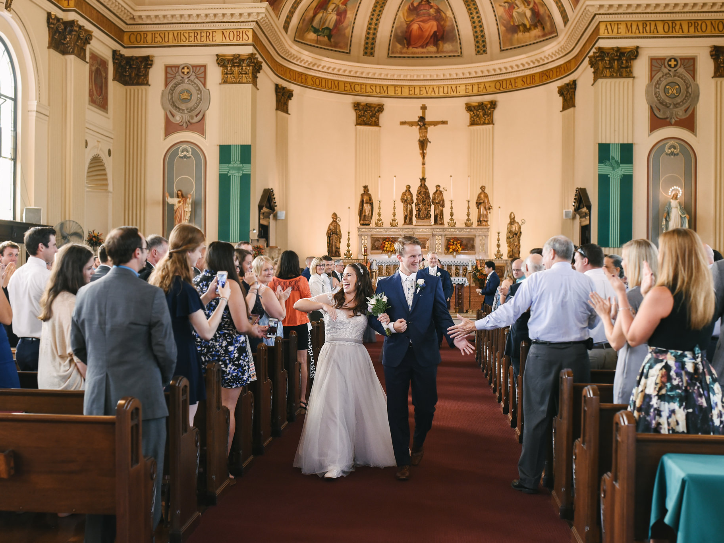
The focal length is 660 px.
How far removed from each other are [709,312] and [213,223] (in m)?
14.0

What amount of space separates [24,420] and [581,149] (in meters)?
15.9

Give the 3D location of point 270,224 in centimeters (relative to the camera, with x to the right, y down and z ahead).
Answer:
(-246, -125, 1762)

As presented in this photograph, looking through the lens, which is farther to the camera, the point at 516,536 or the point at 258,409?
the point at 258,409

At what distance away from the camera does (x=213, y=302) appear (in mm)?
4734

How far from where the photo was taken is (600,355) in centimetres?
572

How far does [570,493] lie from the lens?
4321 mm

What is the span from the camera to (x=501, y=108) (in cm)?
1986

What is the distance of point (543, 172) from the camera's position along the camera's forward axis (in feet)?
62.5

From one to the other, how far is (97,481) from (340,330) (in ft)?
7.88

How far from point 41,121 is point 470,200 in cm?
1227

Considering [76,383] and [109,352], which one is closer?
[109,352]

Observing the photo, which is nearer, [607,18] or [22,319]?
[22,319]

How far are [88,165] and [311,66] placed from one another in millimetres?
7146

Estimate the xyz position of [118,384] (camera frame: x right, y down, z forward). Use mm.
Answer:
(-1244, 579, 3369)

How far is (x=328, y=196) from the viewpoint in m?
20.2

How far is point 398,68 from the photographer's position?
19.9 meters

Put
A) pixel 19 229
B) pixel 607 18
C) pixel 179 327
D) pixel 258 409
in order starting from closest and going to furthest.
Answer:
pixel 179 327 → pixel 258 409 → pixel 19 229 → pixel 607 18

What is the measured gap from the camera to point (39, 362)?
4417mm

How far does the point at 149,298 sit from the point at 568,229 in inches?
613

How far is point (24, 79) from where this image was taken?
1238 cm

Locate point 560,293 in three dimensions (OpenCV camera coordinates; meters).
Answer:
(1.38, 0.15, 4.59)

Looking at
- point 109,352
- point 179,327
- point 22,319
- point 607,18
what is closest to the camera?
point 109,352
